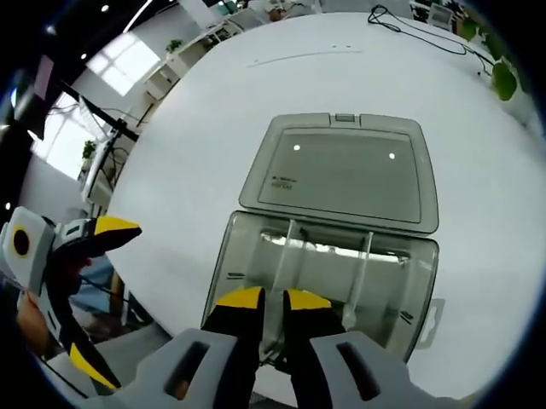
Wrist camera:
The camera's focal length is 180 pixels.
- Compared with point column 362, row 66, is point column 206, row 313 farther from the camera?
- nope
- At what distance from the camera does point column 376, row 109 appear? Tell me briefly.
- 17.6cm or so.
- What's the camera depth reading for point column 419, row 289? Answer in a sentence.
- The depth is 10.4cm.
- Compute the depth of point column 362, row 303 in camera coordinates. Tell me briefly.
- Maybe 12.2cm.
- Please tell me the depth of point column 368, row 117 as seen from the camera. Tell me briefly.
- Looks like 14.4cm.
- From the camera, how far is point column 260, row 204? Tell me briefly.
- Approximately 15.6cm.
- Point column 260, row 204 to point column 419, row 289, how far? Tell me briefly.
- Somewhere around 16.2cm.
